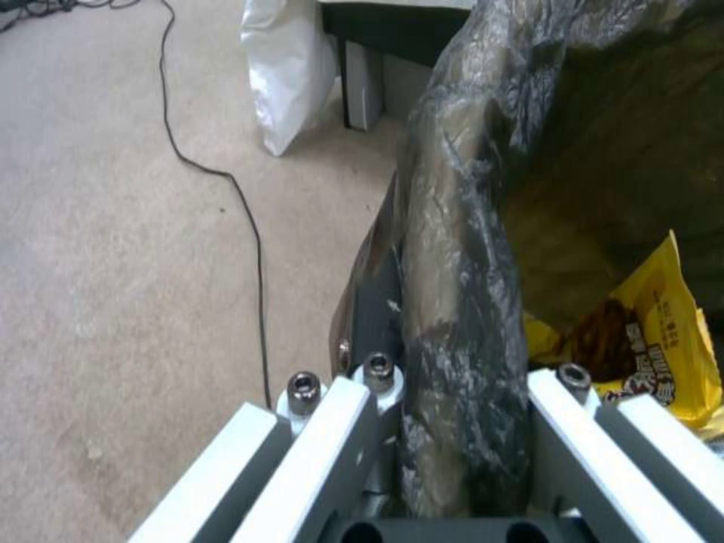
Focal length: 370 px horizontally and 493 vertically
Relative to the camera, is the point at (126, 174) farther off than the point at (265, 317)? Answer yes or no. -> Yes
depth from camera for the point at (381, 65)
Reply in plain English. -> The depth is 34.3 in.
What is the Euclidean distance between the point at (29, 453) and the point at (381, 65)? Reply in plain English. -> Close to 33.1 in.
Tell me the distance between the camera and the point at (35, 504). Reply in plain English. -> About 19.2 in.
